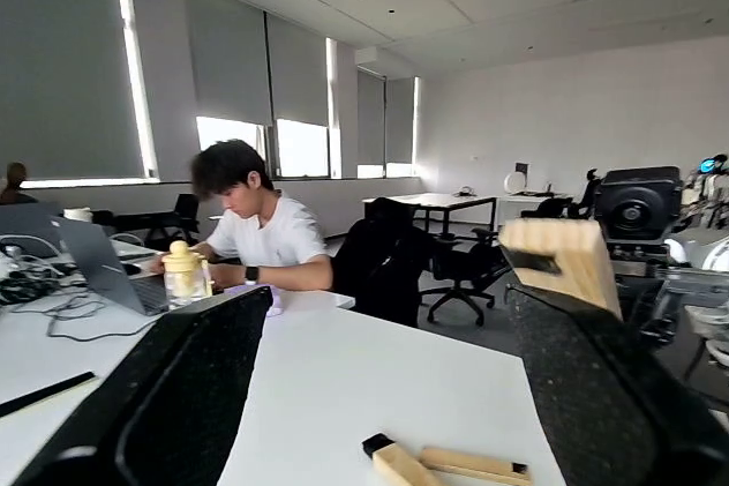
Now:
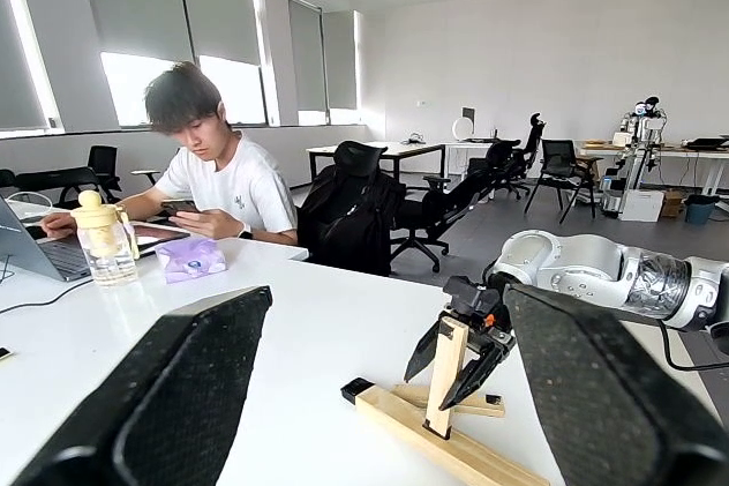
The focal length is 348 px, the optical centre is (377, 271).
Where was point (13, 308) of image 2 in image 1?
[101, 337]
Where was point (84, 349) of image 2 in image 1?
hidden
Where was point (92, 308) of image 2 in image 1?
hidden
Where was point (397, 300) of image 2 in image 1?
[432, 357]
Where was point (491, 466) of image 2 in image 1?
out of view
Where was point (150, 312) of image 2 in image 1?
hidden
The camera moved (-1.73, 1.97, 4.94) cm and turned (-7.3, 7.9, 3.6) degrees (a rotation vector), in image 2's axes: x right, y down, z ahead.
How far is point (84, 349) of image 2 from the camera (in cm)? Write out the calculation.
Same point in image 1: hidden, so can't triangulate
Estimated depth: about 51.9 cm
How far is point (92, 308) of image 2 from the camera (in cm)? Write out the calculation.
Same point in image 1: hidden, so can't triangulate
Estimated depth: about 62.6 cm
